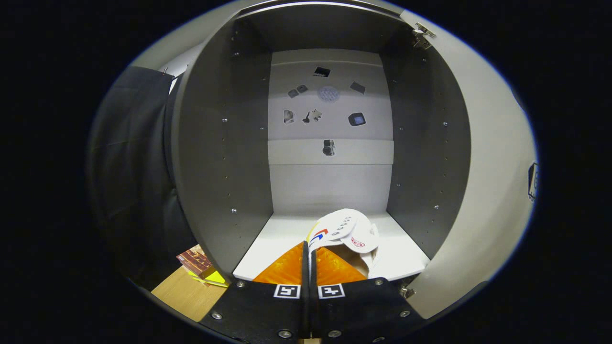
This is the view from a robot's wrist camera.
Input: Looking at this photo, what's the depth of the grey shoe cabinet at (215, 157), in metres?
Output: It's 0.175 metres away.
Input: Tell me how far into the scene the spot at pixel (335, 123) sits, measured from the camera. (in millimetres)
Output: Maybe 356 millimetres.
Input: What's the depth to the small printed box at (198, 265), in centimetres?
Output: 35.2 centimetres.
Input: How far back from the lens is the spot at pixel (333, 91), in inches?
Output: Its depth is about 13.4 inches.
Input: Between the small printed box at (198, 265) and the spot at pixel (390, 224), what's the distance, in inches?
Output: I get 24.4 inches.
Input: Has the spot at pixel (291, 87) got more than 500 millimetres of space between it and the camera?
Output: no
